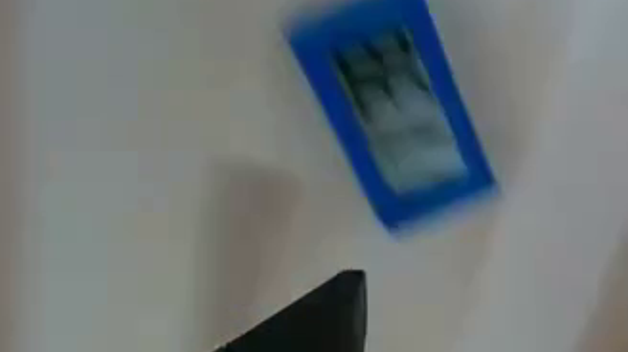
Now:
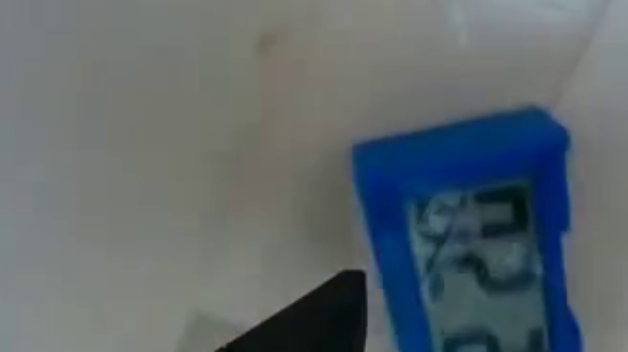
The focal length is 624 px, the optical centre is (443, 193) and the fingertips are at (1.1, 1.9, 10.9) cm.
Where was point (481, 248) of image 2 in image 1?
[389, 81]
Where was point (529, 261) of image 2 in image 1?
[425, 88]
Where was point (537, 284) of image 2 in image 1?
[437, 105]
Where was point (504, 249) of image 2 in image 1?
[404, 79]
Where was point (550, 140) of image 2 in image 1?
out of view
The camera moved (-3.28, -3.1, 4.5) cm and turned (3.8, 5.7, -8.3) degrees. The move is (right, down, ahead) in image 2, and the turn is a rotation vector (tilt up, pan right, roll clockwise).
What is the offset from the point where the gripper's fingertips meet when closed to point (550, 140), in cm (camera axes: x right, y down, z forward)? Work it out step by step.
In image 1: out of view, so can't triangulate
Estimated depth ≈ 9.9 cm
Right of the camera = (x − centre x) × depth / focal length = (550 − 443) × 9.9 / 624 = 1.7 cm
Down from the camera = (y − centre y) × depth / focal length = (140 − 193) × 9.9 / 624 = -0.8 cm
From the fingertips = (right, down, depth) − fingertips = (1.7, -0.8, 9.9) − (1.1, 1.9, 10.9) = (0.6, -2.7, -1.0) cm
Would closing now pinch that exact spot? no
